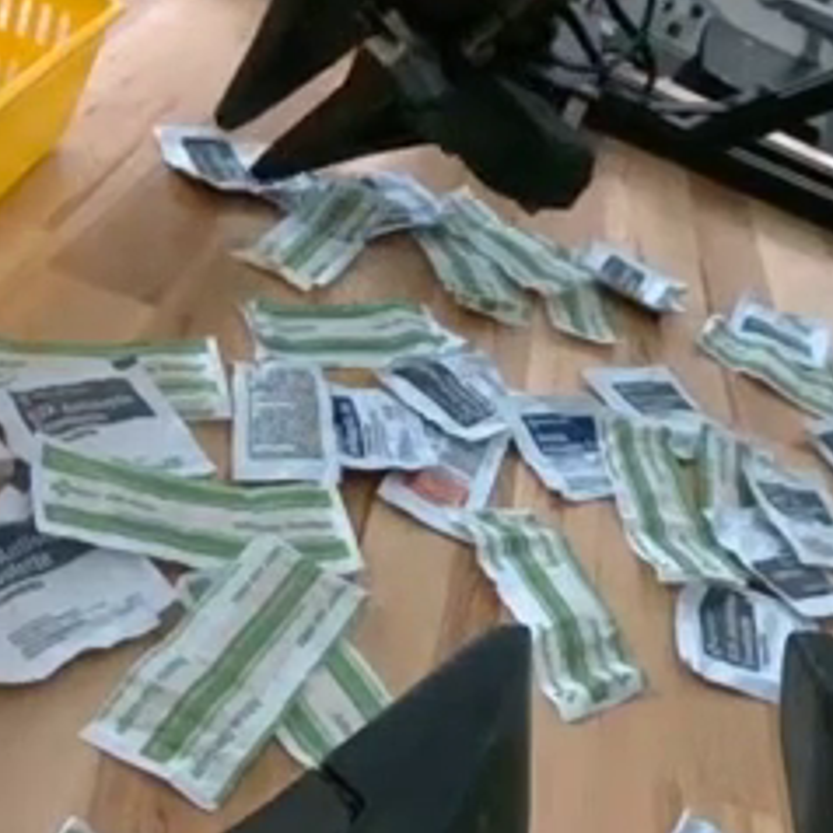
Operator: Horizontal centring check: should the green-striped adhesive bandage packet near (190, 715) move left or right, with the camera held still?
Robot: Right
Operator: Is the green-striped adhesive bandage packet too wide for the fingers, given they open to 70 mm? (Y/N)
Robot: N
